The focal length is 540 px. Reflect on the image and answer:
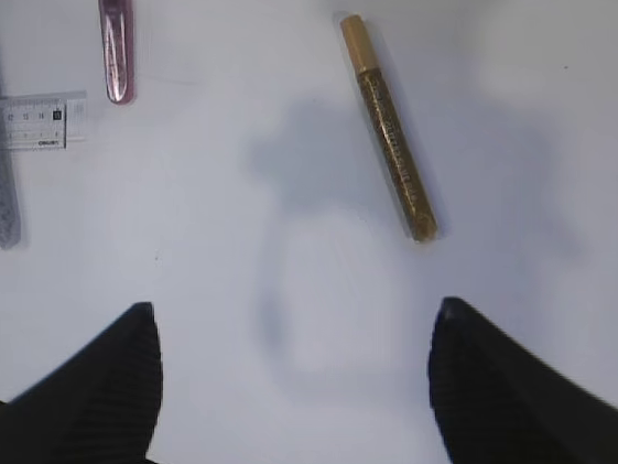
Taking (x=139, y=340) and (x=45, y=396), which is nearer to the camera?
(x=45, y=396)

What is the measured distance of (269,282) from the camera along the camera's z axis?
307 millimetres

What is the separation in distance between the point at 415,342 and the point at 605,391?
0.325ft

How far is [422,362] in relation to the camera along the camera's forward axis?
300 mm

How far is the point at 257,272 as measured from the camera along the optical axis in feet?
1.008

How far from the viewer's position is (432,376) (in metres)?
0.121

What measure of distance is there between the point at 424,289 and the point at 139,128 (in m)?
0.187

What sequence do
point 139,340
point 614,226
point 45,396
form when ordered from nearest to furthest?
point 45,396 < point 139,340 < point 614,226

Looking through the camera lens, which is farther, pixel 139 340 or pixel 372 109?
pixel 372 109

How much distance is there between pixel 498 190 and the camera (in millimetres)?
297

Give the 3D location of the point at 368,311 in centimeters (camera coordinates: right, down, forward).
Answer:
(3.3, 4.4, 30.2)

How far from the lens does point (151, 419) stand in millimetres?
113

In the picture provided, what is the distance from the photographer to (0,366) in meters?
0.319

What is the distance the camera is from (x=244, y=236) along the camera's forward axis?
0.308 metres

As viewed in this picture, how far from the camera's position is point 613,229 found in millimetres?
292

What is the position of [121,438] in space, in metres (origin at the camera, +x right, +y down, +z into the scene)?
(-0.033, 0.036, 0.097)

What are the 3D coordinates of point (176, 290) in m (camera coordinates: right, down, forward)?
(-0.076, 0.033, 0.311)

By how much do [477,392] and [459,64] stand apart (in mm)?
241

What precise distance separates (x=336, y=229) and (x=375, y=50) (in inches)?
4.09

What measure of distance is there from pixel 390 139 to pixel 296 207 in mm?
64

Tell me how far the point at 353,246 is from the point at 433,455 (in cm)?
11.9

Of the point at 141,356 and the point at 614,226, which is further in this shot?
the point at 614,226

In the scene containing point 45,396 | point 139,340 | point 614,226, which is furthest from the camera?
point 614,226
